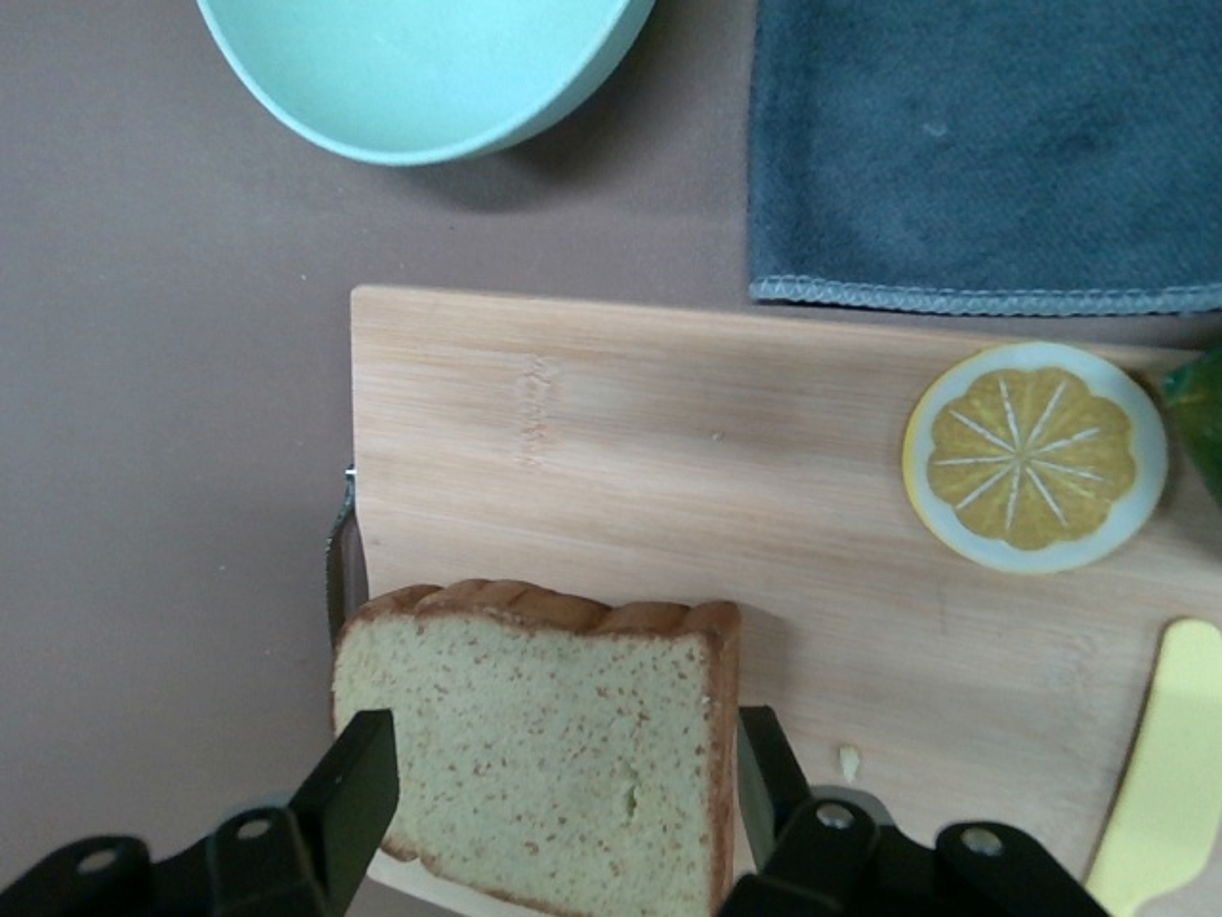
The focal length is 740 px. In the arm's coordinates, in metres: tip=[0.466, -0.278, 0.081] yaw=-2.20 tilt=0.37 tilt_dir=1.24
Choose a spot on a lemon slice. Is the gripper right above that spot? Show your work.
Lemon slice: pixel (1033, 444)
Where the gripper would land: (645, 623)
Gap right in the image ≈ 0.098 m
Gap up in the image ≈ 0.058 m
Image right, in the arm's axes = (cos(yaw), sin(yaw)) = (cos(-2.20), sin(-2.20)) = (-0.589, -0.808)
Image up, in the arm's axes = (-sin(yaw), cos(yaw)) = (0.808, -0.589)
Move = gap right × image right + gap up × image up = 0.098 × (-0.589, -0.808) + 0.058 × (0.808, -0.589) = (-0.011, -0.113) m
New position = tip + move = (0.466, -0.278) + (-0.011, -0.113) = (0.455, -0.391) m
Length of the move = √((-0.011)² + (-0.113)²) = 0.114 m
Lined up (within 0.02 m)? 0.114 ≥ 0.02, so no
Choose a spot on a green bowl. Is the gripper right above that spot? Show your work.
Green bowl: pixel (384, 81)
Where the gripper would land: (645, 623)
Gap right in the image ≈ -0.076 m
Gap up in the image ≈ 0.155 m
Image right, in the arm's axes = (cos(yaw), sin(yaw)) = (cos(-2.20), sin(-2.20)) = (-0.589, -0.808)
Image up, in the arm's axes = (-sin(yaw), cos(yaw)) = (0.808, -0.589)
Move = gap right × image right + gap up × image up = -0.076 × (-0.589, -0.808) + 0.155 × (0.808, -0.589) = (0.170, -0.030) m
New position = tip + move = (0.466, -0.278) + (0.170, -0.030) = (0.636, -0.308) m
Length of the move = √(0.170² + (-0.030)²) = 0.173 m
Lined up (within 0.02 m)? 0.173 ≥ 0.02, so no
